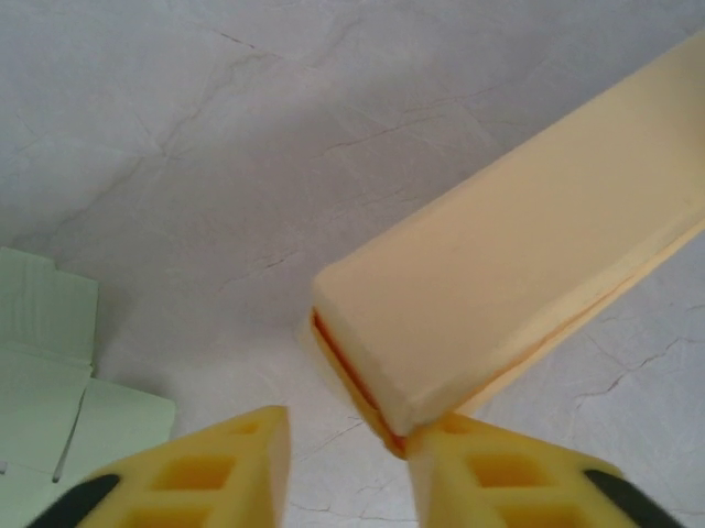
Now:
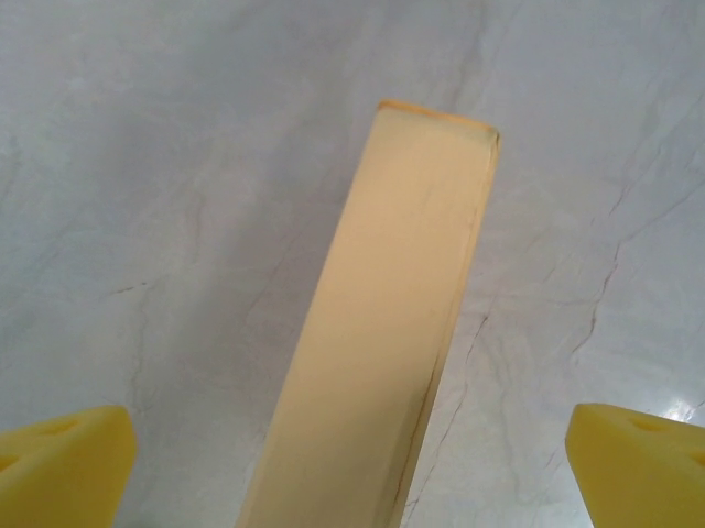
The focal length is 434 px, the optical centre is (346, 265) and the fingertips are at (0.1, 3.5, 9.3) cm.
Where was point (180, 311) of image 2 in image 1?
[269, 98]
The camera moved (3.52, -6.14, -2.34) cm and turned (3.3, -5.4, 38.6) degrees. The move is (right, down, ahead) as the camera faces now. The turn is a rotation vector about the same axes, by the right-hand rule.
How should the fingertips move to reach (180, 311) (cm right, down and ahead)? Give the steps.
Same point in image 1: (269, 98)
Lens distortion: small
Without the rotation = (269, 98) rotated by (-3.3, 5.4, -38.6) degrees = (233, 195)
Disparity in y = 195 − 311 = -116 px
Pixels from centre = 195 − 265 = -70 px
Depth = (focal length × move down − pixels from centre × move ahead) ÷ disparity = (434 × (-6.14) − (-70) × (-2.34)) ÷ (-116) = (-2664.76 − 163.8) ÷ (-116) = -2828.56 ÷ (-116) = 24.4 cm
Right of the camera = (x − centre x) × depth ÷ focal length = (180 − 346) × 24.4 ÷ 434 = -9.3 cm
Down from the camera = (y − centre y) × depth ÷ focal length = (311 − 265) × 24.4 ÷ 434 = 2.6 cm
Offset = (right, down, depth) − fingertips = (-9.3, 2.6, 24.4) − (0.1, 3.5, 9.3) = (-9.4, -0.9, 15.1) cm
Between the fingers? no
